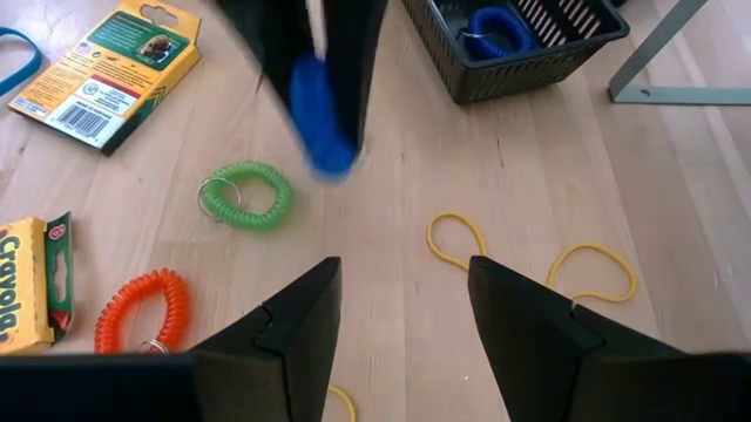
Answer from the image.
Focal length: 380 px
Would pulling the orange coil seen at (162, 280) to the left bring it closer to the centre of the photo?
No.
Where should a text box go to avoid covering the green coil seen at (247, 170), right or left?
Right.
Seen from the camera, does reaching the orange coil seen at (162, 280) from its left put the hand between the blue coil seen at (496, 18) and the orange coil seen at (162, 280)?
No.
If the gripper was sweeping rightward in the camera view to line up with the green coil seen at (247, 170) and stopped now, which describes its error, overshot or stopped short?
Overshot.
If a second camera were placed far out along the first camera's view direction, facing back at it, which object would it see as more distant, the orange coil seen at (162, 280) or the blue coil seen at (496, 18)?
The orange coil.
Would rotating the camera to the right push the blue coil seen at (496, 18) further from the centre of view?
No.
